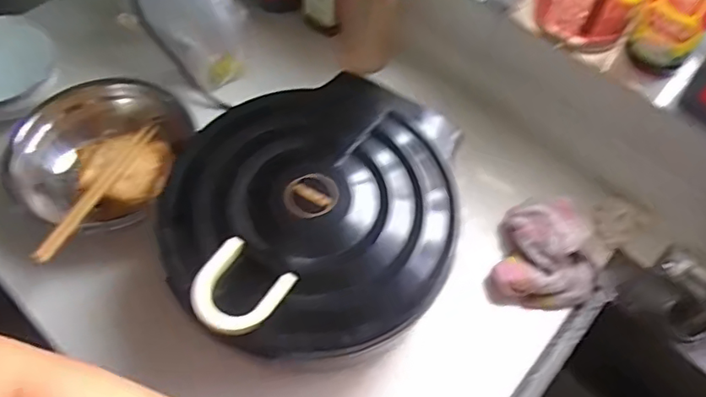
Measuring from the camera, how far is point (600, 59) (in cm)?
69.0

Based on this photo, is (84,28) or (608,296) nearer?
(608,296)

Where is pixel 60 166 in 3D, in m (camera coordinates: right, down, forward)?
(-0.363, -0.039, 0.687)

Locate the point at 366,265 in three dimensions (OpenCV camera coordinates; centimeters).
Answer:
(1.3, 6.3, 51.9)

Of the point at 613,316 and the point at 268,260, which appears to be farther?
the point at 613,316

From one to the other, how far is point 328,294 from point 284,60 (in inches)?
17.74

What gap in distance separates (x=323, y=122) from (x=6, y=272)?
41.5cm

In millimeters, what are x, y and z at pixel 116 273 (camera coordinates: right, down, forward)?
(-273, 87, 641)

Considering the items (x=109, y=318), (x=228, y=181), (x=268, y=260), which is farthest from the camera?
(x=109, y=318)

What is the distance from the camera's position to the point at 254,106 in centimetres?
61.4

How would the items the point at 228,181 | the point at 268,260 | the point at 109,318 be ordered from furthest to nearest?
the point at 109,318 > the point at 228,181 > the point at 268,260

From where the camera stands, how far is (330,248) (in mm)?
520

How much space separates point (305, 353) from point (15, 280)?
0.391m

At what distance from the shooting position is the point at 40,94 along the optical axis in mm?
716

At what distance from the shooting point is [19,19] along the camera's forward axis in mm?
802

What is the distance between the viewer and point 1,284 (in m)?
0.648

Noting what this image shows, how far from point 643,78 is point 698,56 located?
69mm

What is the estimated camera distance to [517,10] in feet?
2.271

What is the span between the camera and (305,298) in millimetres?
498

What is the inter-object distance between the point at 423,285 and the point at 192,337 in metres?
0.271

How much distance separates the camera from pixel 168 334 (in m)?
0.610

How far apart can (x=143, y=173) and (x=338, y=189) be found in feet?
0.888

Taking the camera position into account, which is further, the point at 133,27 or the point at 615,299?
the point at 133,27
